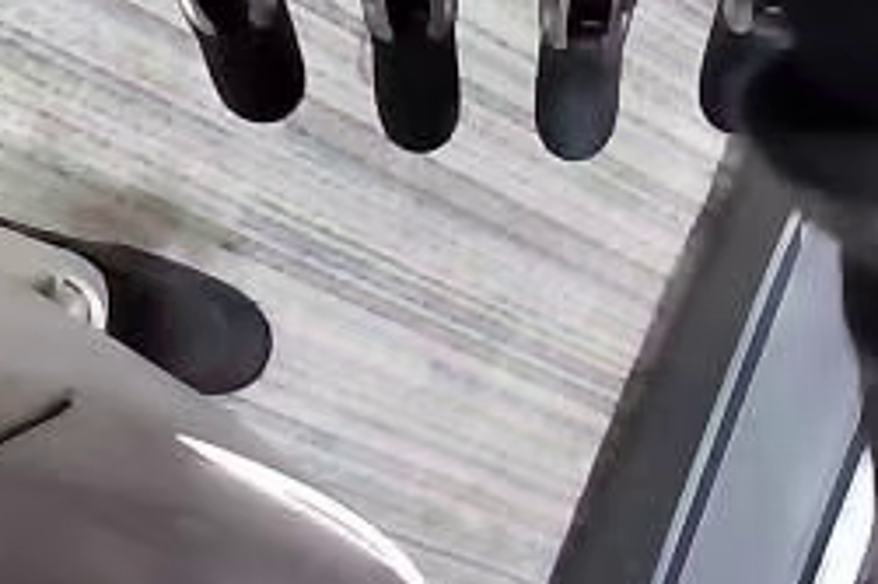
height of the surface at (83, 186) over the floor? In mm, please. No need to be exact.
About 0 mm
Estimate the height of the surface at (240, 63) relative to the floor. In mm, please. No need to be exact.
About 428 mm
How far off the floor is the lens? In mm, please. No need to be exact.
About 607 mm
